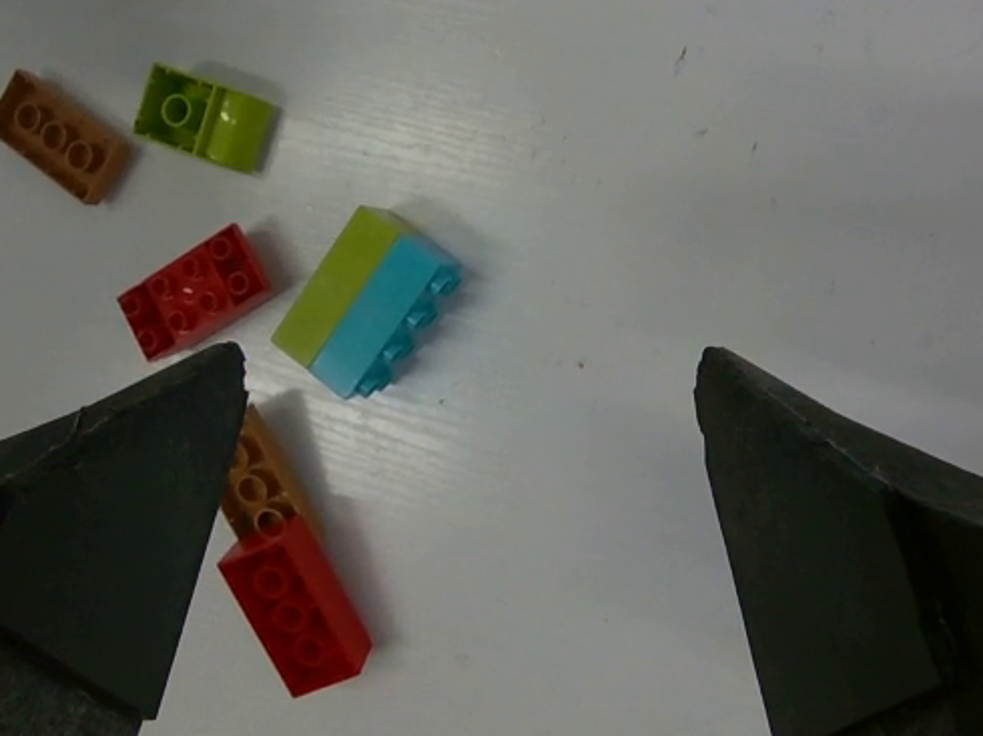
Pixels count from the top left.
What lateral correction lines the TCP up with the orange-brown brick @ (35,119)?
206 millimeters to the left to line up with the orange-brown brick @ (35,119).
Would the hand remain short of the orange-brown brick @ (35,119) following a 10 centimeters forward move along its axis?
Yes.
